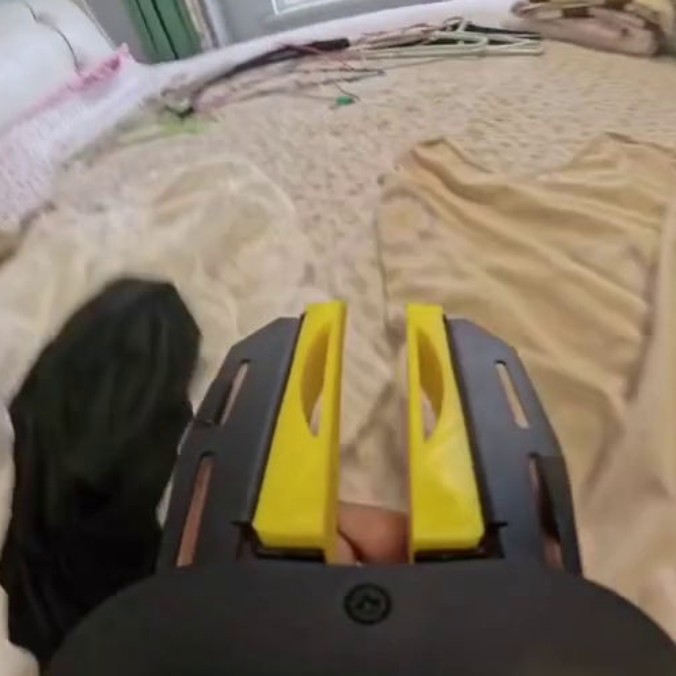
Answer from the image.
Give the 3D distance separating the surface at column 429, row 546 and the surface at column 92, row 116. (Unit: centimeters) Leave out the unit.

131.0

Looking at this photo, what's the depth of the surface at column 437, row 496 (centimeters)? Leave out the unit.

6.8

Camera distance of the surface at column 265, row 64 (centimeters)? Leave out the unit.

83.2

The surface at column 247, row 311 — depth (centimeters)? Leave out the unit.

26.5

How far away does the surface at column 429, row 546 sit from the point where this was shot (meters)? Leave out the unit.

0.062

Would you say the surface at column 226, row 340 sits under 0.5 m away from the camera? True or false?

true

